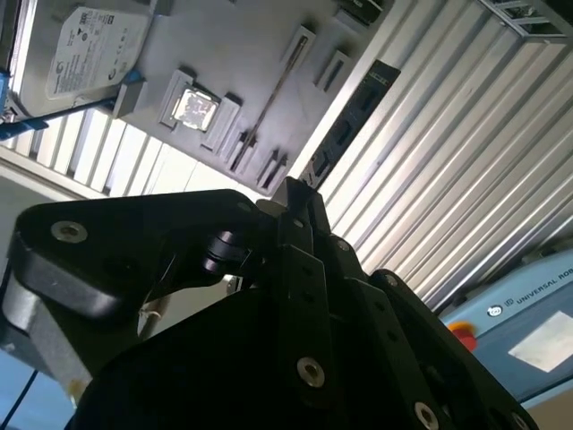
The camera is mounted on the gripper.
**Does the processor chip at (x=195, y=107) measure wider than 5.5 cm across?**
No

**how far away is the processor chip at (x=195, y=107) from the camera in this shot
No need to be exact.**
It's roughly 33 cm from the lens.

